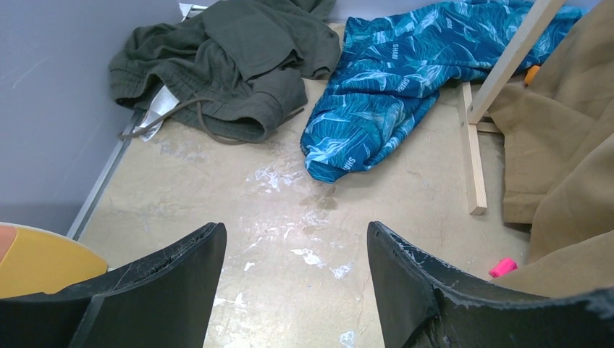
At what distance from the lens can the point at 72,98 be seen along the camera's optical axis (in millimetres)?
419

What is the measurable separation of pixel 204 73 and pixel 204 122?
0.08m

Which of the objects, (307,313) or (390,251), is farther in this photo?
(307,313)

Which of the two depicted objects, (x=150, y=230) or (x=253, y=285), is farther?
(x=150, y=230)

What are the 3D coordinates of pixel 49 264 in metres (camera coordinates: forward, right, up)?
(0.216, -0.184, -0.061)

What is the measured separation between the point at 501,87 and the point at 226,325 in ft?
1.33

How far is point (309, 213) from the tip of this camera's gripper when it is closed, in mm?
241

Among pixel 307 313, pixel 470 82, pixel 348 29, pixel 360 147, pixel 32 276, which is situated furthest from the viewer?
pixel 348 29

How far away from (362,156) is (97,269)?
0.28 m

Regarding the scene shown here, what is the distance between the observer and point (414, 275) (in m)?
0.08

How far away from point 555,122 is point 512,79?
0.18 m

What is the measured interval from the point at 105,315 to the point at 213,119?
0.42m

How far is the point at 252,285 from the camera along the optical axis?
13.65 inches

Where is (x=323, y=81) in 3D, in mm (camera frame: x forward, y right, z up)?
(500, 19, 153)

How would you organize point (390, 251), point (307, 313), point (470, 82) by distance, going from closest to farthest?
point (390, 251) < point (307, 313) < point (470, 82)

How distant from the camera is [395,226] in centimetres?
37.7

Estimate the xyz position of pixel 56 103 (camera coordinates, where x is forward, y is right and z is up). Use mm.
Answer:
(397, -330, 95)

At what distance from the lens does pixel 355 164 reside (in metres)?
0.36

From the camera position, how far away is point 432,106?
0.47m

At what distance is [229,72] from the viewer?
0.47 m

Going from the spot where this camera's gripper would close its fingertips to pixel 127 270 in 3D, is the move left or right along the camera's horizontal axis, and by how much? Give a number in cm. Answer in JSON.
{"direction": "left", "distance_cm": 4.3}

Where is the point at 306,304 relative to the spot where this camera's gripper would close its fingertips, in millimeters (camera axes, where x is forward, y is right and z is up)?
(188, 2, -113)

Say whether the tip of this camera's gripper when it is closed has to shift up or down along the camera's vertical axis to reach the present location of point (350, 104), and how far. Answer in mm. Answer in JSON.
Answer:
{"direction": "up", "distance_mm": 113}

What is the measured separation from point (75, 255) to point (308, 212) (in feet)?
0.77

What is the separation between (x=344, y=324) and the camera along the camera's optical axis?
32.5 cm

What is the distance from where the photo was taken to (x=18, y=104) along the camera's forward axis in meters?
0.35

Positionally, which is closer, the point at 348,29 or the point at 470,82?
the point at 470,82
